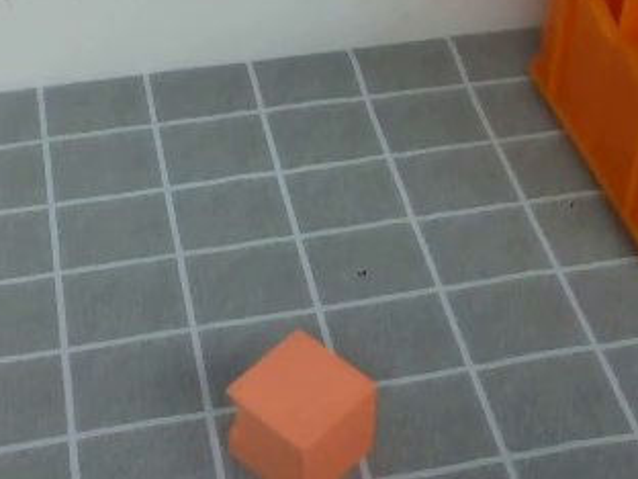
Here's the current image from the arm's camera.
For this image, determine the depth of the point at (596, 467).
About 45.0 cm from the camera.
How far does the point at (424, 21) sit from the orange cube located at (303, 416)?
~26.8 cm
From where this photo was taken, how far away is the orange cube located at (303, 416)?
Roughly 41.5 cm.
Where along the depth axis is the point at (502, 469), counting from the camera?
The point at (502, 469) sits about 44.8 cm away.
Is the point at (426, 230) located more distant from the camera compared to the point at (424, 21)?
no
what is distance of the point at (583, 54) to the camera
About 53.4 cm.
